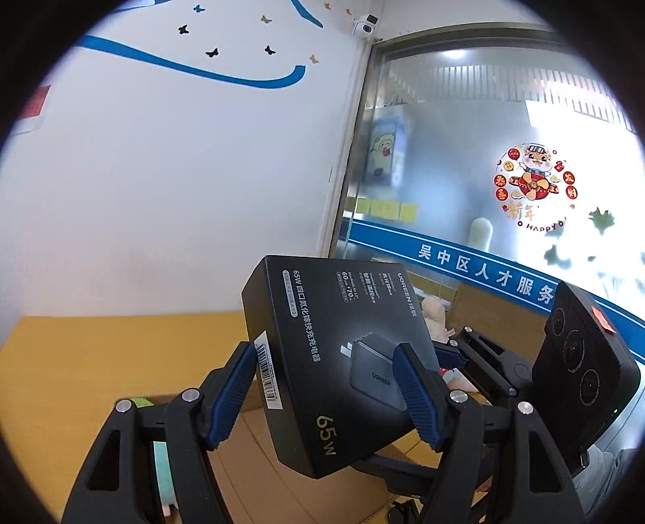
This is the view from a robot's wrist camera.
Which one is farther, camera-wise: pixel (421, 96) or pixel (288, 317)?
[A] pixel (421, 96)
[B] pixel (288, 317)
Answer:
[A] pixel (421, 96)
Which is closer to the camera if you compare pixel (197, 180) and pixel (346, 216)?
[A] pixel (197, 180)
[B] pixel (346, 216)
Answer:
[A] pixel (197, 180)
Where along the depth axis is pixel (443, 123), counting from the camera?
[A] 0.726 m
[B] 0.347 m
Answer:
[A] 0.726 m
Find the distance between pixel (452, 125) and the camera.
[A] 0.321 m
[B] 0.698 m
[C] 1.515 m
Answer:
[B] 0.698 m
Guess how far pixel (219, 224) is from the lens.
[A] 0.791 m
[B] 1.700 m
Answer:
[A] 0.791 m
